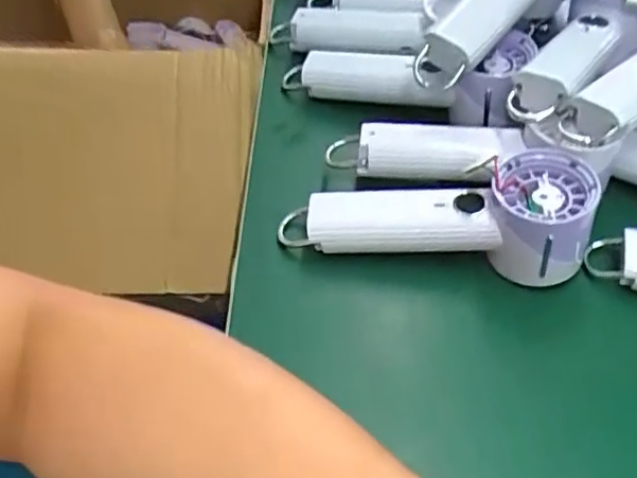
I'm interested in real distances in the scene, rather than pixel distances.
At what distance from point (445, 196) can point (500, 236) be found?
0.141 ft

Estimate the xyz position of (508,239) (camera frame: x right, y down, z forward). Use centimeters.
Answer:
(11.4, 0.0, 37.1)

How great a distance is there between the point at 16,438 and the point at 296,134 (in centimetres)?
28.0

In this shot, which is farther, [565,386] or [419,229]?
[565,386]

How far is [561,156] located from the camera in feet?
1.239

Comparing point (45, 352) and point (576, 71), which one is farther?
point (576, 71)

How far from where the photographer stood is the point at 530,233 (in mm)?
357

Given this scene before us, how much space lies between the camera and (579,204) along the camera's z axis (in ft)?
1.195

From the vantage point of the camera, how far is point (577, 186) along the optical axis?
0.372 m

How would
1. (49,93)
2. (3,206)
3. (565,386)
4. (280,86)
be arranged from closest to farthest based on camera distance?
(565,386) < (280,86) < (49,93) < (3,206)

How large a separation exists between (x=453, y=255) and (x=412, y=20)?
9.51 inches

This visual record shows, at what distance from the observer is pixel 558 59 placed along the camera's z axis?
1.418ft

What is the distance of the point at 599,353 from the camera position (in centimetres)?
41.2

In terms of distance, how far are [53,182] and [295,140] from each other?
32.2cm

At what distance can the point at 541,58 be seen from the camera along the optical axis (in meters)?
0.423

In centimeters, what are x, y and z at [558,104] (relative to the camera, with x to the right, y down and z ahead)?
(15.1, -8.5, 39.0)

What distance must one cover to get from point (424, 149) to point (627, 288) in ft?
0.533

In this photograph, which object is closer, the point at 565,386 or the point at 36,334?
the point at 36,334

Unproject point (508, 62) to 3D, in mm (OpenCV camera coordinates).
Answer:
(143, -133, 470)

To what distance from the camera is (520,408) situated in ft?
1.459

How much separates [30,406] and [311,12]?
374 mm

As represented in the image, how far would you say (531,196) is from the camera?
1.222 feet

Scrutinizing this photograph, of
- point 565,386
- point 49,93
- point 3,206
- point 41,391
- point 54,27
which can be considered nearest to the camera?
point 41,391
